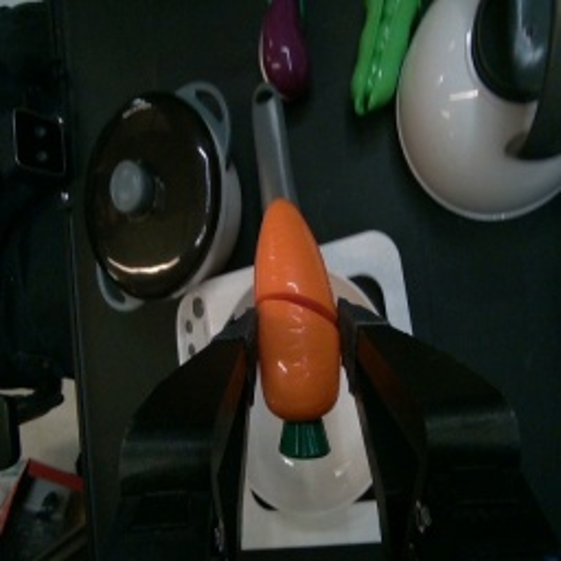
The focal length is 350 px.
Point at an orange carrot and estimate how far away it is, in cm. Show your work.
Location: (296, 307)
Opposite edges: (258, 312), (336, 306)
Apparent span = √((336 − 258)² + (312 − 306)²) = 78 px
Actual span ≈ 3.1 cm
Depth = focal length × actual span / apparent span = 350 × 3.1 / 78 = 13.9 cm
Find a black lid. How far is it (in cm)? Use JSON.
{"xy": [154, 193], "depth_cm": 23.3}
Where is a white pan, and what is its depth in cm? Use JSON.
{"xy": [331, 487], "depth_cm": 24.5}
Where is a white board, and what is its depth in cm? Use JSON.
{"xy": [391, 275], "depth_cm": 23.6}
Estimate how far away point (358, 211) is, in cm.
26.7
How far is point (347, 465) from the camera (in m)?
0.25
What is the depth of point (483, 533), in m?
0.06
